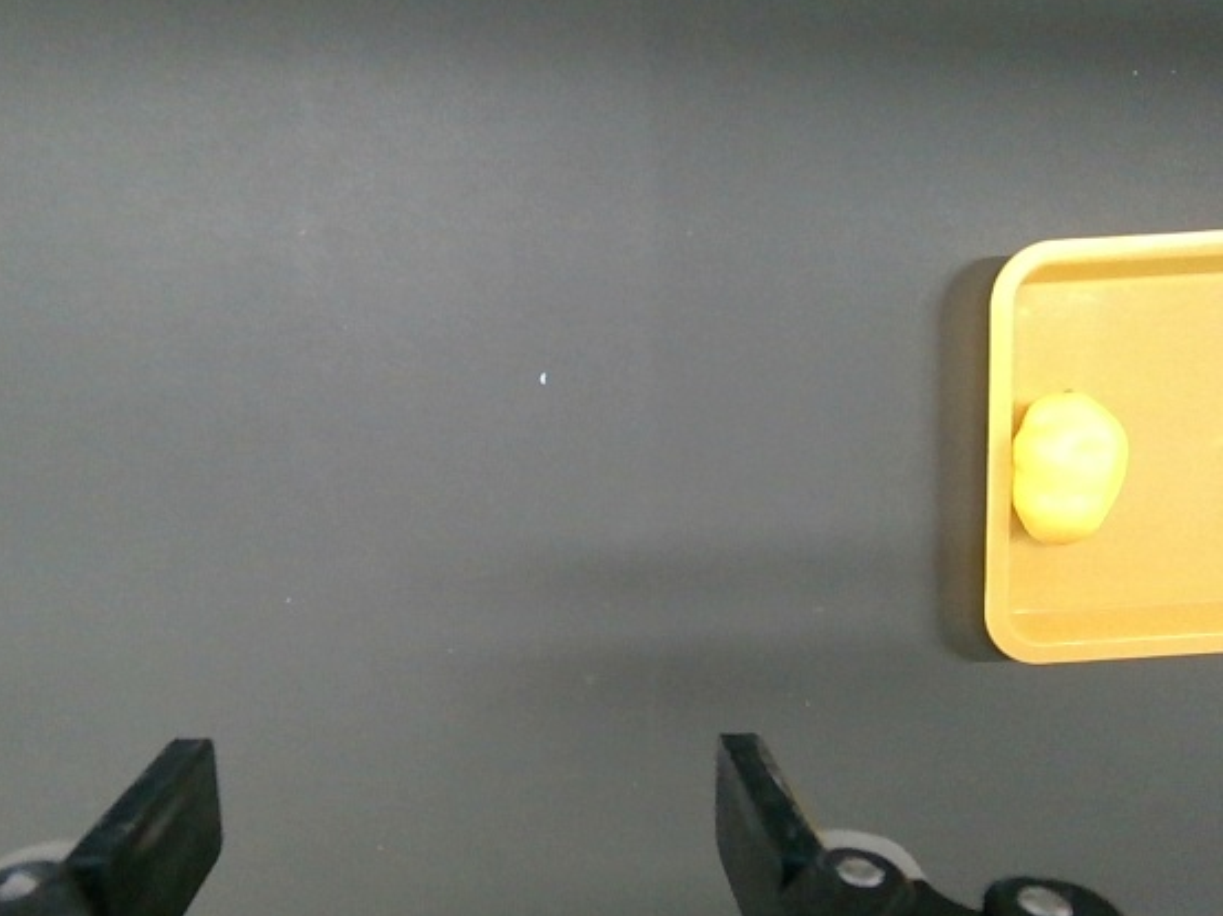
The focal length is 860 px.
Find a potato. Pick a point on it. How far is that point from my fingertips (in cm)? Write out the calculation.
Where the fingertips would meet: pixel (469, 792), depth ≈ 16.4 cm
Potato: pixel (1069, 466), depth ≈ 48.9 cm
Forward = object depth − fingertip depth = 48.9 − 16.4 = 32.5 cm
Right of the fingertips ≈ 32.5 cm
Down from the fingertips ≈ -6.3 cm
Straight-line distance = √(forward² + right² + down²) = √(32.5² + 32.5² + (-6.3)²) = 46.4 cm
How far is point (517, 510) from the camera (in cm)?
55.0
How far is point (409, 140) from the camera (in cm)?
51.8
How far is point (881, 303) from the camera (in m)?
0.535
